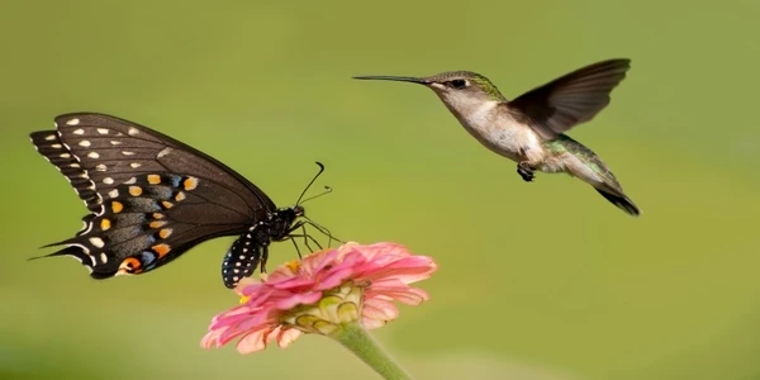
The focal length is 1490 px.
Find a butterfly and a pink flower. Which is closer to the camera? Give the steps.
Butterfly: at (160, 199), depth ≈ 39.2 cm
Pink flower: at (323, 297), depth ≈ 33.5 cm
Depths: 33.5 < 39.2
Closer to the camera: pink flower
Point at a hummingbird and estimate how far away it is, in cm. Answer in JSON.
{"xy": [536, 119], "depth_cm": 35.0}
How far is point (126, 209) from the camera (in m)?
0.387
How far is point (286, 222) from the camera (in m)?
0.407
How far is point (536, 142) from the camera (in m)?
0.357
